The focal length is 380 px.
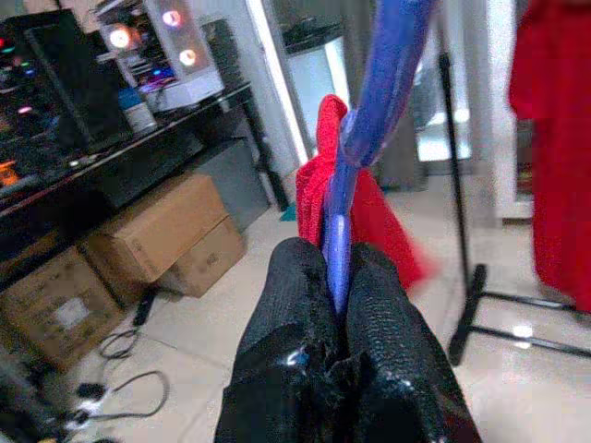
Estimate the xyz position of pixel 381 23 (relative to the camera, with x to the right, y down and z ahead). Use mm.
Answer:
(13, -29, 54)

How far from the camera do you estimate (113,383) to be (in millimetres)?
1230

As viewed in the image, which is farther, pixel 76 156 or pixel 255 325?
pixel 76 156

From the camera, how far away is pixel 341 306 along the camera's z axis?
7.4 centimetres

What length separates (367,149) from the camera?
0.066 m

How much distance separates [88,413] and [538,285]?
4.580ft

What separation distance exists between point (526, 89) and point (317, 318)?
889 mm

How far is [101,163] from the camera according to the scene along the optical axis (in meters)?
1.144

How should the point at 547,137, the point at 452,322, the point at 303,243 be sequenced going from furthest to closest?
1. the point at 452,322
2. the point at 547,137
3. the point at 303,243

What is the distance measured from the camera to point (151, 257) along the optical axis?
51.64 inches

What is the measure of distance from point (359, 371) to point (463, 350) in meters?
1.022

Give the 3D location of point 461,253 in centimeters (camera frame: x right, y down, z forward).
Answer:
(42.8, 8.6, 94.2)

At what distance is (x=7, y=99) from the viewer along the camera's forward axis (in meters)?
1.125

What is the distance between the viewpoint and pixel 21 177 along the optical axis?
110.6 cm

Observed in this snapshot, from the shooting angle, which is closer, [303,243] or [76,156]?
[303,243]

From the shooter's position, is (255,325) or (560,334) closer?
(255,325)

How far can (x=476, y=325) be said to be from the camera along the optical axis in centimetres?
100.4

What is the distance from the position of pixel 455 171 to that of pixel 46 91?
1114 mm

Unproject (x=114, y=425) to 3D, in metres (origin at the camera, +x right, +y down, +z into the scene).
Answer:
(-0.530, 0.605, 1.088)

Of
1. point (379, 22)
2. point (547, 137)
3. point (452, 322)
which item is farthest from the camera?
point (452, 322)

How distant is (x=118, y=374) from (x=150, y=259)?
39.7cm

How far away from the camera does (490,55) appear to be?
998 millimetres

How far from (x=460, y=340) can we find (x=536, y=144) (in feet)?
1.677
